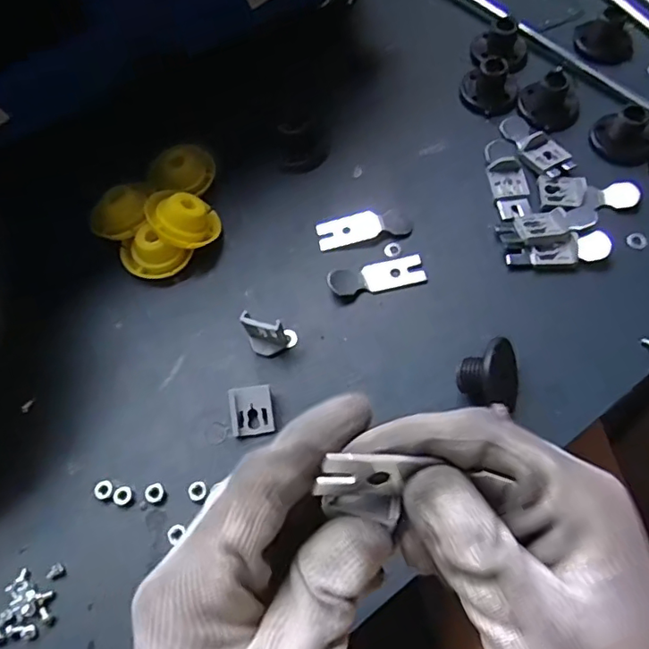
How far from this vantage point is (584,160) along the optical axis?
0.392m

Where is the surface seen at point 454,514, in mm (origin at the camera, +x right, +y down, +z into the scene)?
(37, 55, 160)

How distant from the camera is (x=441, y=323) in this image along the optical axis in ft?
1.146

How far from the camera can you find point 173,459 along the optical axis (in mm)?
321

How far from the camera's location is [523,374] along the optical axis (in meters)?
0.336

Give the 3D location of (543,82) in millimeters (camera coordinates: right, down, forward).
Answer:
(158, -175, 404)

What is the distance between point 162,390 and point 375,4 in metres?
0.364

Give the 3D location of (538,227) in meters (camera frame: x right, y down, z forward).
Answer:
(0.141, -0.064, 0.366)

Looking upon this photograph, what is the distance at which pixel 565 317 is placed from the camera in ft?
1.160

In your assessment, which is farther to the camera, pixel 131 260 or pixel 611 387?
pixel 131 260

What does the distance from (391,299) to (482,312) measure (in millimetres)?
58

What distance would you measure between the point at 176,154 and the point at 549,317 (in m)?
0.277

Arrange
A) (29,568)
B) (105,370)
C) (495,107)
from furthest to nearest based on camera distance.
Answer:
(495,107) → (105,370) → (29,568)

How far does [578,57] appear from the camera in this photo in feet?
1.435

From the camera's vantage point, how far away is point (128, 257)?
37.6cm

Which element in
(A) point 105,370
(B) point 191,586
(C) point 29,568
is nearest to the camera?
(B) point 191,586

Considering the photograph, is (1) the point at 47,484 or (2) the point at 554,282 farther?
(2) the point at 554,282

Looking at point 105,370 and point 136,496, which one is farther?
point 105,370

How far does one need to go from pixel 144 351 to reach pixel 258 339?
7.4cm

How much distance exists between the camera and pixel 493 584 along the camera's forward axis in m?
0.158

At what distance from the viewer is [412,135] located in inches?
16.42

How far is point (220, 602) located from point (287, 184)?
0.307 meters

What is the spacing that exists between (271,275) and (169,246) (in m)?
0.070
